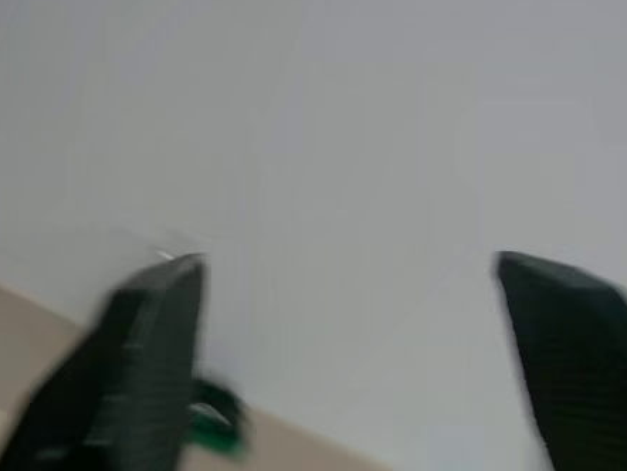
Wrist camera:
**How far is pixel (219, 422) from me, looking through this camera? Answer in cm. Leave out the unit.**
56.3

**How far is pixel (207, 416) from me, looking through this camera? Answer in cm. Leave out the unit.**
55.7

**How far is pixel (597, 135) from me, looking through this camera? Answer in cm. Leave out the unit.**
76.9

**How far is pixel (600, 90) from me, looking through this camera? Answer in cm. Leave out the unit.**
76.1

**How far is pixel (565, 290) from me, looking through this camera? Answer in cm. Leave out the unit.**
8.0

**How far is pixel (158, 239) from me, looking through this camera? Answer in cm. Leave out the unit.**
65.6

